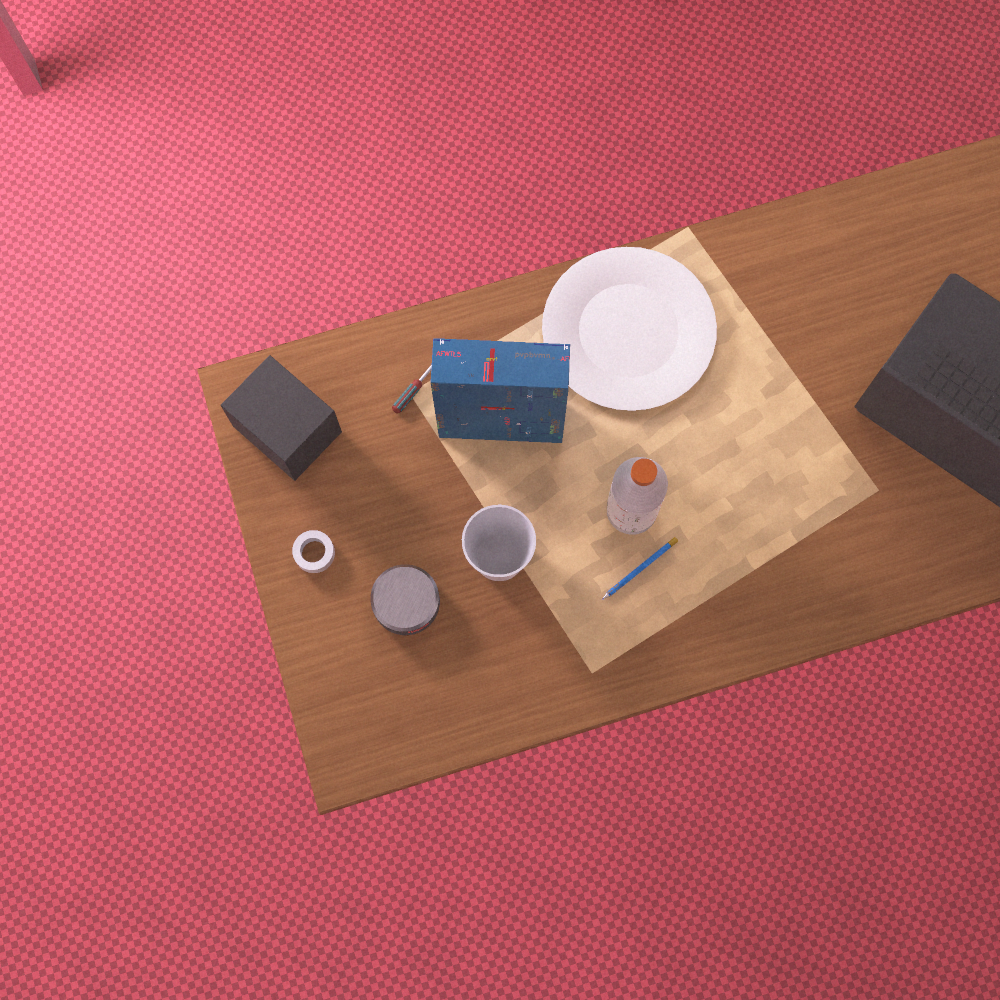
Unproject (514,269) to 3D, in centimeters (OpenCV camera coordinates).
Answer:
(2.7, -42.2, 271.8)

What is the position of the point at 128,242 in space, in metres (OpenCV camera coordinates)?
(-0.684, -0.474, 2.736)

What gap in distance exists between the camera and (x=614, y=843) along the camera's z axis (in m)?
2.457

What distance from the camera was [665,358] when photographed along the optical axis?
194.8cm

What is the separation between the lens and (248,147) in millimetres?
2784

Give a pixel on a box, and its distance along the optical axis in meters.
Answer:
(500,389), 1.728 meters

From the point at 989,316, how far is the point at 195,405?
4.532 feet

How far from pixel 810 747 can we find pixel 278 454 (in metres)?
1.139

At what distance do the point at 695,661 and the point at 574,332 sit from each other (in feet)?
1.503

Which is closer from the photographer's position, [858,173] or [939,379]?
[939,379]

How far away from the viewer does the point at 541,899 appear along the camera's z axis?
243.4 centimetres

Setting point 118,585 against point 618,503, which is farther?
point 118,585

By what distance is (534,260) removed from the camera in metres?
2.722

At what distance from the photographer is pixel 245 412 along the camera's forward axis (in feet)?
6.045

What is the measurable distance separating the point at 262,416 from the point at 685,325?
0.565 metres

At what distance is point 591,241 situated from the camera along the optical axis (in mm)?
2731

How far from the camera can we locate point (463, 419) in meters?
1.845

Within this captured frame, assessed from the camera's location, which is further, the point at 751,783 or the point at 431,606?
the point at 751,783
